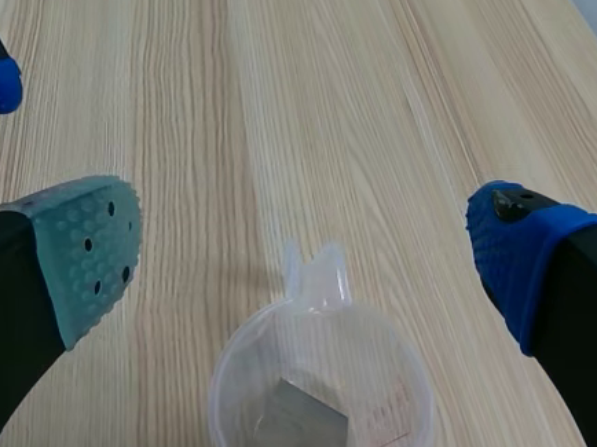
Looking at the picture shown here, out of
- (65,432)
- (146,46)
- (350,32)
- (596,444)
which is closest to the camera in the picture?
(596,444)

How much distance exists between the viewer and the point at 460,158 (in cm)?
41.9

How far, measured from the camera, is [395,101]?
444 mm

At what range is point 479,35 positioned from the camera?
1.675 ft

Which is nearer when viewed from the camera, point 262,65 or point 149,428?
point 149,428

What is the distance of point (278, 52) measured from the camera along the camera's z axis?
0.456m

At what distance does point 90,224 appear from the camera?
0.361ft

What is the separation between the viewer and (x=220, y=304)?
1.087 feet

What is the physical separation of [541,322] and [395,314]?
9.58 inches

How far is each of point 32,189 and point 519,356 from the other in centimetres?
32.7

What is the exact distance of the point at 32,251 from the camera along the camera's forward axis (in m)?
0.097

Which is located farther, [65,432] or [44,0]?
[44,0]

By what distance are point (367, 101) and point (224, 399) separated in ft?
0.947

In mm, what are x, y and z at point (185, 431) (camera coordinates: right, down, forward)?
(-58, 107, 293)

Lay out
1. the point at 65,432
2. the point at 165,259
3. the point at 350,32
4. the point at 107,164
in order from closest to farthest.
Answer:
the point at 65,432 < the point at 165,259 < the point at 107,164 < the point at 350,32

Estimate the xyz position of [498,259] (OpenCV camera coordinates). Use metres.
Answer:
(0.043, 0.008, 0.112)

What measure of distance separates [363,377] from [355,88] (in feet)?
0.853

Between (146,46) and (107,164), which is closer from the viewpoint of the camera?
(107,164)

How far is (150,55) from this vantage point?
434mm

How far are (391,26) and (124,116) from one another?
0.851ft

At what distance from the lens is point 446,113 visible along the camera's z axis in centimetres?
44.5

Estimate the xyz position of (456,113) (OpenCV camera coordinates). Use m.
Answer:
(0.135, -0.094, 0.446)

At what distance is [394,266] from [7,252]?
292mm
